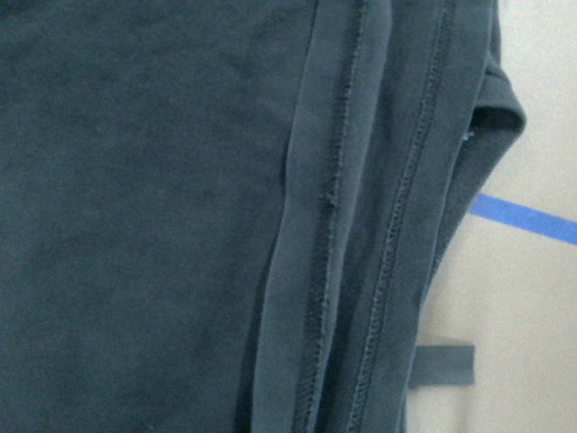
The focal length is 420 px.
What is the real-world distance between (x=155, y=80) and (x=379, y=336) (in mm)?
131

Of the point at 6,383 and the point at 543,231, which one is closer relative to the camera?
the point at 6,383

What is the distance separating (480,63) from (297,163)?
0.087 meters

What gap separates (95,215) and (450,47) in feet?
0.514

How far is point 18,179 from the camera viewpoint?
154 mm

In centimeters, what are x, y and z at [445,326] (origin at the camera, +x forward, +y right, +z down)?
(17.4, 6.5, 4.6)

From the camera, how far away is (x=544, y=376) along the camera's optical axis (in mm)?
177

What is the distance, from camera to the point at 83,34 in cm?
16.0

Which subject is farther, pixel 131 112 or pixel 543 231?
pixel 543 231

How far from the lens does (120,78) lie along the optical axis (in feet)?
0.526

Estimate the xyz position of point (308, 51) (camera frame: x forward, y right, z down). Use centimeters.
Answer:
(16.9, 0.8, -6.6)

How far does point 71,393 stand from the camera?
150 mm

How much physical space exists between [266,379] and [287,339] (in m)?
0.016

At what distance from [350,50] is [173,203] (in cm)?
9.4

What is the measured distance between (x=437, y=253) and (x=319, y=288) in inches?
1.98

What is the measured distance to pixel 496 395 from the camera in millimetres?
174

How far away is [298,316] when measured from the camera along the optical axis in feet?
0.523

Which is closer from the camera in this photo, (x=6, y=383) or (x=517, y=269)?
(x=6, y=383)

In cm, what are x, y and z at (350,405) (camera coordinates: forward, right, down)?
(15.7, 2.3, 7.2)

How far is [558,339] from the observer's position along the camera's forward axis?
17.8 centimetres

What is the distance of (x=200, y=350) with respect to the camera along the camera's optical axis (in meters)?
0.155
